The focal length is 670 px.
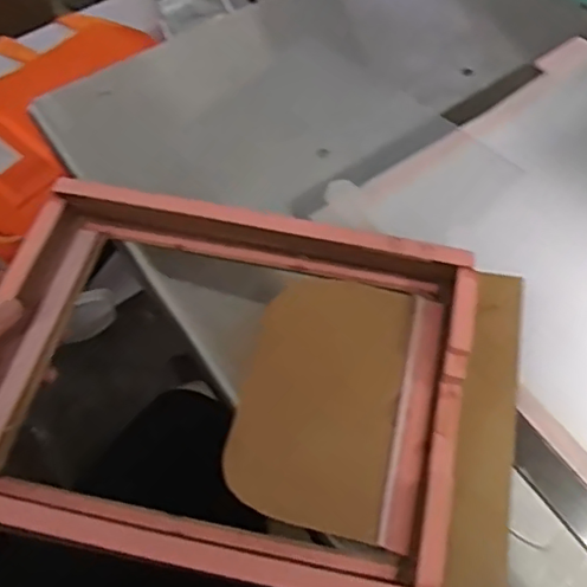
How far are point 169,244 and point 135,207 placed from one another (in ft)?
0.110

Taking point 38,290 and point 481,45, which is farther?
point 481,45

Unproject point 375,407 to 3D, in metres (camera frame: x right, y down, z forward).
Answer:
(0.050, 0.065, 0.400)

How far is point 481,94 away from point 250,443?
12.90 inches

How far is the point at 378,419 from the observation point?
39.7 cm

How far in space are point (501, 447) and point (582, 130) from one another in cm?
25.4

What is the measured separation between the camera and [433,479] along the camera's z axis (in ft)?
1.199

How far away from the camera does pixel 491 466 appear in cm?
37.5

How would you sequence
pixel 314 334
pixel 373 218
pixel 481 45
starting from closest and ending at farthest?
pixel 314 334 < pixel 373 218 < pixel 481 45

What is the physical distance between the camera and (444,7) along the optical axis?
57.4 centimetres

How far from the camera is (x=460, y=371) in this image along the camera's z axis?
0.388 m

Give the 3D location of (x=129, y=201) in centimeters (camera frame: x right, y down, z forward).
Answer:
(-10.6, -6.2, 44.9)

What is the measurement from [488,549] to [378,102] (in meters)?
0.328

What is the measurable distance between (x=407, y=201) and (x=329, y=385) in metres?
0.150

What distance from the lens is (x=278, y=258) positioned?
449 mm

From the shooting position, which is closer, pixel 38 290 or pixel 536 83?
pixel 38 290

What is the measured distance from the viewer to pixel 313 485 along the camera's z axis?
14.91 inches

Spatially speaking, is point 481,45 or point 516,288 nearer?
point 516,288

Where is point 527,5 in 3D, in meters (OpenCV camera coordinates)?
(0.214, -0.263, 0.574)

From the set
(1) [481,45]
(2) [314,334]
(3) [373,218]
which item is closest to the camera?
(2) [314,334]

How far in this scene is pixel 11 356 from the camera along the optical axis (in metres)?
0.432

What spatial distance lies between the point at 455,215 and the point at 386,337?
0.112m

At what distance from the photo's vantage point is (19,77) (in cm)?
78.0
